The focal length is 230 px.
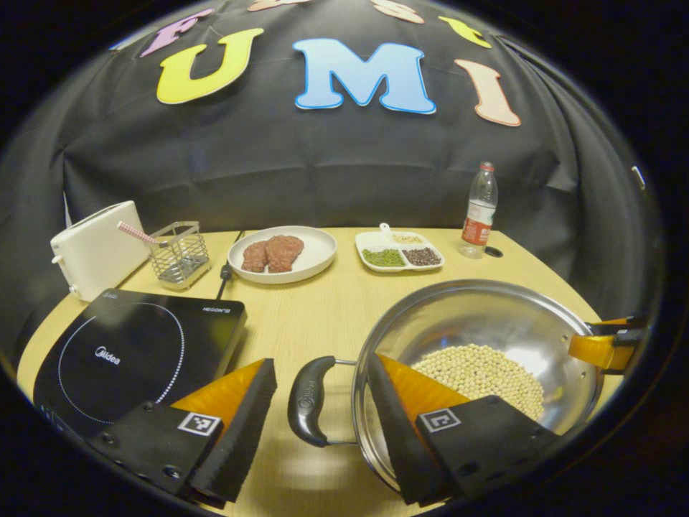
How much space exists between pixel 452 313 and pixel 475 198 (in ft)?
1.060

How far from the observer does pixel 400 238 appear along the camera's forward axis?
20.35 inches

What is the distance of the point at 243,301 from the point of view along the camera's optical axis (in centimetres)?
32.5

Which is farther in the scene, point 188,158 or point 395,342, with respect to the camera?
point 188,158

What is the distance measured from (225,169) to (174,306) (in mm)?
440

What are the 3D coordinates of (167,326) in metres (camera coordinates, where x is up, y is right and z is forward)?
(-0.087, -0.195, 0.189)

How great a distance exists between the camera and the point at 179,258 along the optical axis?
0.359 m

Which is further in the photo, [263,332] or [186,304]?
[263,332]

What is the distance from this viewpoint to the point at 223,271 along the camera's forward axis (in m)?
0.340

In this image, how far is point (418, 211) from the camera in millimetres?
600

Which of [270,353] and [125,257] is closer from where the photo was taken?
[270,353]

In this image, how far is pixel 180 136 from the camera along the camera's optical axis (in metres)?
0.408

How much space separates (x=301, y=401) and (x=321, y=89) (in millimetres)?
643

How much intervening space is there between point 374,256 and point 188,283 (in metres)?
0.356

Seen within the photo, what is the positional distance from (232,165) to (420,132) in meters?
0.492

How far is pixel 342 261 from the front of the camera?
1.470 ft

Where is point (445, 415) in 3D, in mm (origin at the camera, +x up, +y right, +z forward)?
(-76, 47, 69)

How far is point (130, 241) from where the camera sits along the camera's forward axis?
35.6cm

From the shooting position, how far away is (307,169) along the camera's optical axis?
522 mm

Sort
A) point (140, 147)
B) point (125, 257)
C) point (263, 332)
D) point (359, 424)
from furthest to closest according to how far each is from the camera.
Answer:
point (140, 147)
point (125, 257)
point (263, 332)
point (359, 424)

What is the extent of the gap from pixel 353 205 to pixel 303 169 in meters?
0.164

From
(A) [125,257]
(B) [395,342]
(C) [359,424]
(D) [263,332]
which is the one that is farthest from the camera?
(A) [125,257]

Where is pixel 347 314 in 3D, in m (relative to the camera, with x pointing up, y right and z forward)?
(-0.089, 0.006, 0.312)
